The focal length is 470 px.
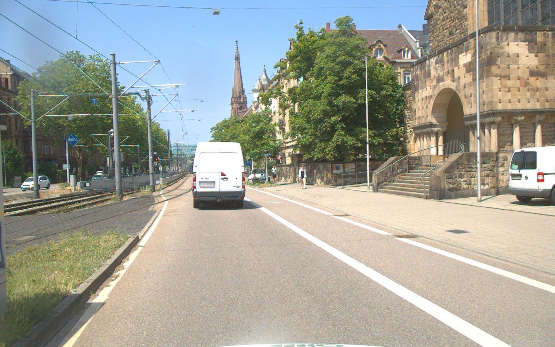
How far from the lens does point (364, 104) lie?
3415cm

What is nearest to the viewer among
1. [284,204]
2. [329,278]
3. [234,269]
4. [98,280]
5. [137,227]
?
[98,280]

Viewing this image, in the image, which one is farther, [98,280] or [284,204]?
[284,204]

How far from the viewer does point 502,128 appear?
2026cm

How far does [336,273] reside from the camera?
22.8ft

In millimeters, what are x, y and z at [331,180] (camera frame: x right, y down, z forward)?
(3674, 643, 34396)

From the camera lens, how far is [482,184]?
19.6 meters

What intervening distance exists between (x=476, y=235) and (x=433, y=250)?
158cm

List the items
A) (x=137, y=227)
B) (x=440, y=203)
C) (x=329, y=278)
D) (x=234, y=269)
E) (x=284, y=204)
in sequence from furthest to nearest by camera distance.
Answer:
(x=284, y=204) > (x=440, y=203) > (x=137, y=227) > (x=234, y=269) > (x=329, y=278)

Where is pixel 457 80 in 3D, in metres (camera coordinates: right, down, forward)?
(8.42, -4.15, 22.45)

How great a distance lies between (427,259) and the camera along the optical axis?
26.0 ft

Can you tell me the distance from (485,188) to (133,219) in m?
14.2

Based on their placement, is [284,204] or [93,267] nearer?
[93,267]

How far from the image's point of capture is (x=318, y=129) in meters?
34.0

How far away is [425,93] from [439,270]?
1979 cm

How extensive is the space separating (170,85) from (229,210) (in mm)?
11026

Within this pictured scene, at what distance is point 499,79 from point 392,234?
39.9 ft

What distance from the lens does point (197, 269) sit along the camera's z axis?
283 inches

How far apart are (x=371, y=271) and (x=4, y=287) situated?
4.74 meters

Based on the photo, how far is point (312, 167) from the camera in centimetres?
3832

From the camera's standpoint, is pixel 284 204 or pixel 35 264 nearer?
pixel 35 264

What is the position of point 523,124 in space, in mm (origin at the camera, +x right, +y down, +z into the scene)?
(10600, -1933, 20490)

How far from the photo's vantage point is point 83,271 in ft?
20.8
